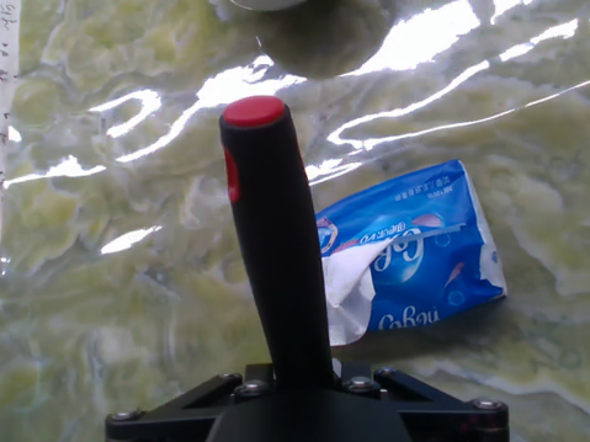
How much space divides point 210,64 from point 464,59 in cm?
25.2

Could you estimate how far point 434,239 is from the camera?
0.364 meters

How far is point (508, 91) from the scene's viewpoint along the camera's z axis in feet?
1.385

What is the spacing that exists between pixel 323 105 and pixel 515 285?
223mm

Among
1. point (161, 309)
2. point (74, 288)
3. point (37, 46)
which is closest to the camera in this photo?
point (161, 309)

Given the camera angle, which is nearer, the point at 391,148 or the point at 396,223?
the point at 396,223

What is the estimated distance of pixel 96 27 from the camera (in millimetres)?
648

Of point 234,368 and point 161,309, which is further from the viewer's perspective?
point 161,309

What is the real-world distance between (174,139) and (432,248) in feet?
0.984

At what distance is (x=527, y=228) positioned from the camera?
0.390 meters

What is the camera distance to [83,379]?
52.0cm

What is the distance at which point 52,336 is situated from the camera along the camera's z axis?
547 millimetres

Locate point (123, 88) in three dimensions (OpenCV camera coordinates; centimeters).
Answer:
(-18.3, -14.2, 60.3)

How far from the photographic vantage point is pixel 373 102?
0.470 metres

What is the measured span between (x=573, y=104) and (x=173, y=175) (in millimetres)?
353

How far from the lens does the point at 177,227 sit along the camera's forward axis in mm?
523

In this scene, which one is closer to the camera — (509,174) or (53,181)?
(509,174)

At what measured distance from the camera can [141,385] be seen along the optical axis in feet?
1.618

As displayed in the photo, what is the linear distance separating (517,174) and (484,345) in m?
0.126

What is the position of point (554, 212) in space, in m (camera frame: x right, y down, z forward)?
(0.182, -0.006, 0.384)

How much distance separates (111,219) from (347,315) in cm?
29.0

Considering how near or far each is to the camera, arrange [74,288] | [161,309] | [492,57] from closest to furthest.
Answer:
[492,57] < [161,309] < [74,288]

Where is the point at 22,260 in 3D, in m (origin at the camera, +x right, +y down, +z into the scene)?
(-0.281, 0.041, 0.590)
